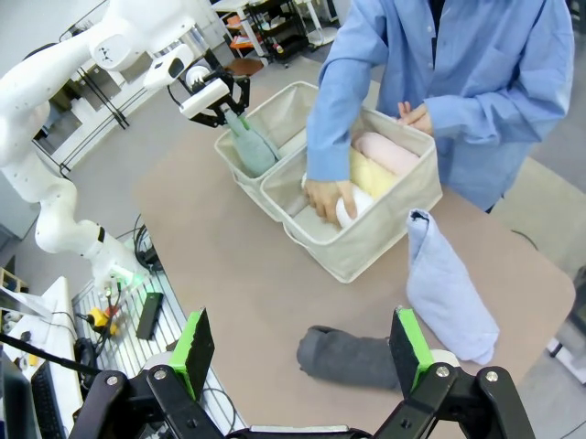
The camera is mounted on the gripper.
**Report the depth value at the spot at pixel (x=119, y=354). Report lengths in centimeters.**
88.6 cm.

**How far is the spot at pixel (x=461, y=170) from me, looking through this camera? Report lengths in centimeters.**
65.5 cm.

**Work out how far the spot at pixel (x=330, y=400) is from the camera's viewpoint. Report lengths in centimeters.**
50.1 cm.

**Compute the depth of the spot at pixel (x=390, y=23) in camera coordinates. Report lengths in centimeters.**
54.8 cm.

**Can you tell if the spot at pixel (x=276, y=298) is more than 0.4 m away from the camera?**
Yes.

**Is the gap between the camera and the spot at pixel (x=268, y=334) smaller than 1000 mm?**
Yes.

